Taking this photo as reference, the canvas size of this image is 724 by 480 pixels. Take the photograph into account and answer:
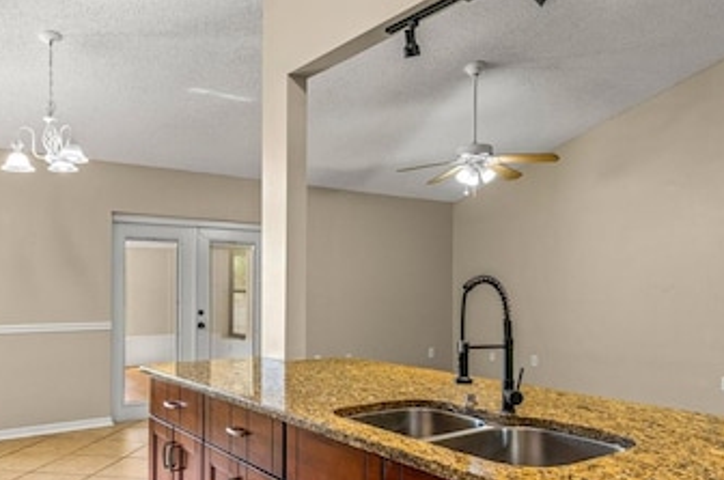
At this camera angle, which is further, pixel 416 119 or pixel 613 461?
pixel 416 119

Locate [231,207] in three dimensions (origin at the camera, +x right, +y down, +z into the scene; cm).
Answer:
(-134, -32, 630)

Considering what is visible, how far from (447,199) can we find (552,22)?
3.69m

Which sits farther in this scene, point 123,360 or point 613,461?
point 123,360

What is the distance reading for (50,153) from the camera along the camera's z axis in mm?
3479

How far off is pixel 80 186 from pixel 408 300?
13.3 ft

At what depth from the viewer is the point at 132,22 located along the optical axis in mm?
3664

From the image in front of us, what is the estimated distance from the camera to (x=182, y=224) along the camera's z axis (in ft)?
19.8

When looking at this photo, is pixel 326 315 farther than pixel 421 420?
Yes

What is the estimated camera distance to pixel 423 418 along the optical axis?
210 cm

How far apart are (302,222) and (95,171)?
10.5ft

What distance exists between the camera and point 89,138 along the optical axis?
5.08 meters

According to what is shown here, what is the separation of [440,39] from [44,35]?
2.56 m

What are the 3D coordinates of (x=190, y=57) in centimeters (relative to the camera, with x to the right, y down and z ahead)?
(-114, -119, 414)

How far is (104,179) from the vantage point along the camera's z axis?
5505 mm

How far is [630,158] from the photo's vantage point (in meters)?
6.45

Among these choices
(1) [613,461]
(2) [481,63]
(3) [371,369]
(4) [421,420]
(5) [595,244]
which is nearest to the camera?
(1) [613,461]

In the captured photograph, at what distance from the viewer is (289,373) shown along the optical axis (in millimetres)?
2610

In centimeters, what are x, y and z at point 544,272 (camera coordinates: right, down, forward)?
(199, 38, 712)

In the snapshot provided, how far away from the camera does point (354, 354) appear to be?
7.32 meters

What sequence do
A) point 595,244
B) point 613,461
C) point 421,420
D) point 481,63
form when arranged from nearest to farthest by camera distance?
1. point 613,461
2. point 421,420
3. point 481,63
4. point 595,244

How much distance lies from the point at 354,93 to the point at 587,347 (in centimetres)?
366

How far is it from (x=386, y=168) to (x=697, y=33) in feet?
9.57
